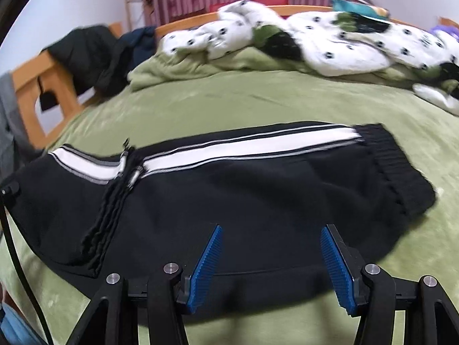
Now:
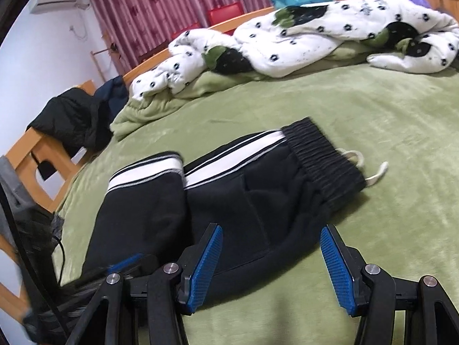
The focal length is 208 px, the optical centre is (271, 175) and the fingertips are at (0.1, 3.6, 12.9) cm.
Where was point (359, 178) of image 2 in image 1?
[433, 197]
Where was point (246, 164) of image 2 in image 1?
[312, 151]
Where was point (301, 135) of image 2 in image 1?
[379, 139]
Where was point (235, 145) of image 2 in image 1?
[298, 127]
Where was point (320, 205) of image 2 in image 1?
[399, 215]
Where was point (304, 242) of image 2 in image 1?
[379, 250]
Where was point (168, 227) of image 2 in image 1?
[202, 198]
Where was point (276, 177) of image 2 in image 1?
[351, 175]
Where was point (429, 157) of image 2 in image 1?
out of view
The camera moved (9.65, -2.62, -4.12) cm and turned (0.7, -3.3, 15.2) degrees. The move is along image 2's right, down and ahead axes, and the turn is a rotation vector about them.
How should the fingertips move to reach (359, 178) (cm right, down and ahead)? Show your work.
Same point in image 1: (433, 197)
Lens distortion: too large to triangulate
Depth by eye ≈ 20.9 cm
Right of the camera ≈ 9.4 cm
Down from the camera ≈ 0.3 cm
From the fingertips = (right, down, depth) - fingertips = (9.4, 0.3, 20.9) - (0.1, 3.6, 12.9) = (9.3, -3.3, 8.0) cm
Would closing now pinch that exact spot? no
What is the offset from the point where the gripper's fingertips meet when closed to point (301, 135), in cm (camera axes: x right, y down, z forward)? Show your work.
Same point in image 1: (379, 139)
Lens distortion: too large to triangulate
Depth by eye ≈ 27.4 cm
Right of the camera = (x - centre x) · depth / focal length = (301 - 271) · 27.4 / 208 = 4.0 cm
Down from the camera = (y - centre y) · depth / focal length = (135 - 175) · 27.4 / 208 = -5.3 cm
From the fingertips = (right, down, depth) - fingertips = (4.0, -5.3, 27.4) - (0.1, 3.6, 12.9) = (3.9, -8.9, 14.5) cm
Would closing now pinch that exact spot? no
